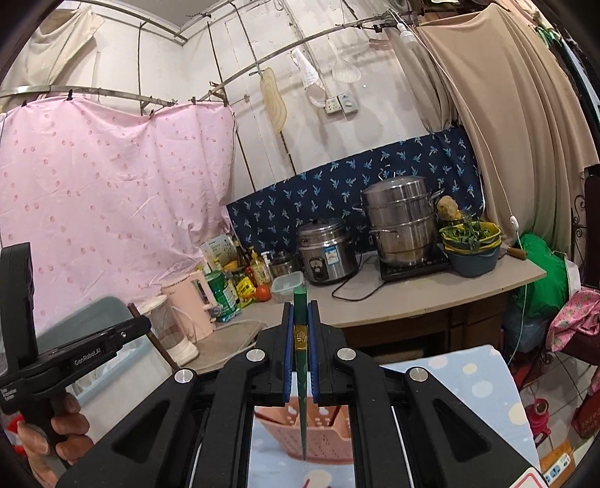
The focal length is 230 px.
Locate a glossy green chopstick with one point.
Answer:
(300, 300)

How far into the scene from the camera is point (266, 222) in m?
1.353

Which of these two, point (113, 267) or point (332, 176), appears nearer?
point (113, 267)

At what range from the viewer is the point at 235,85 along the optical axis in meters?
1.206

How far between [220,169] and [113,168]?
0.679 meters

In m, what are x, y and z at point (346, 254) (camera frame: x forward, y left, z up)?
(1.005, -0.195, -0.011)

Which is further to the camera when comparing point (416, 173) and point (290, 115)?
point (290, 115)

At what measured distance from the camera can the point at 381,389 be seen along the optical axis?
0.057 meters

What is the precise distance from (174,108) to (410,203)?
4.158ft

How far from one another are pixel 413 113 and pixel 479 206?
62.4cm

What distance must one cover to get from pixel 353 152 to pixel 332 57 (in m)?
0.639

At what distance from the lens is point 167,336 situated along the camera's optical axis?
0.681 m

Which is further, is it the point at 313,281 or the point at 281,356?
the point at 313,281

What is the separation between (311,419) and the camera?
333 millimetres

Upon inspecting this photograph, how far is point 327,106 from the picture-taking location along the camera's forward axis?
110.3cm

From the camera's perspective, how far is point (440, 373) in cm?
39.5

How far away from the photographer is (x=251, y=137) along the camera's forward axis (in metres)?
1.310

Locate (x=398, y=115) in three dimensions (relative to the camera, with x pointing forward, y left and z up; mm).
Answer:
(1047, -536, 755)
